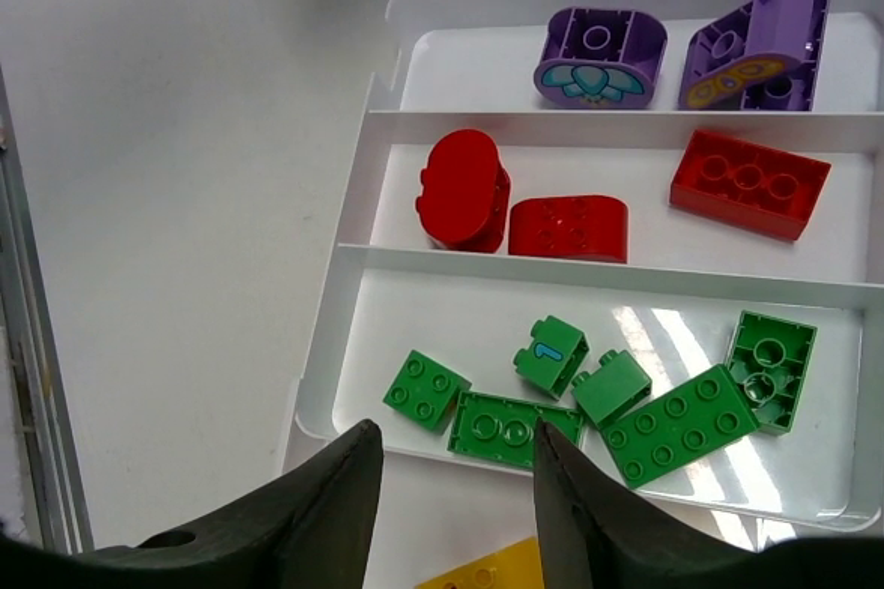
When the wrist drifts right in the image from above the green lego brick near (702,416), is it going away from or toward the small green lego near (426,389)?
Away from.

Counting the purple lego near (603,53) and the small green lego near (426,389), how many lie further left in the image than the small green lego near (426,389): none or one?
None.

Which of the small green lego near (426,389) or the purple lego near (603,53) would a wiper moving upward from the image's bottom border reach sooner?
The small green lego.

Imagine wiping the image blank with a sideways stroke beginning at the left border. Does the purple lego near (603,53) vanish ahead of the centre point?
No.

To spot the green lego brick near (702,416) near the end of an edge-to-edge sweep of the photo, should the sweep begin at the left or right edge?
Left.

